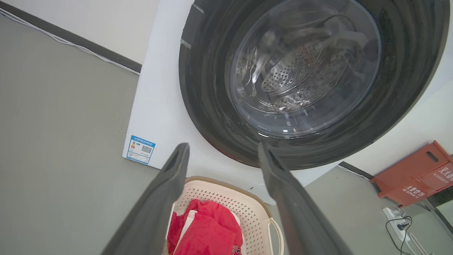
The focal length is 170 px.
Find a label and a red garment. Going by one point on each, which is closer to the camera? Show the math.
Label: at (140, 149), depth: about 50.1 cm
Red garment: at (211, 237), depth: about 41.8 cm
Depths: 41.8 < 50.1
Answer: red garment
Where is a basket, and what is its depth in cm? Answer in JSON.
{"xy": [203, 188], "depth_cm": 48.7}
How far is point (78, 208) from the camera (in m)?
0.40
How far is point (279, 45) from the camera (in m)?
0.33
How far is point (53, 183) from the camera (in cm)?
41.6
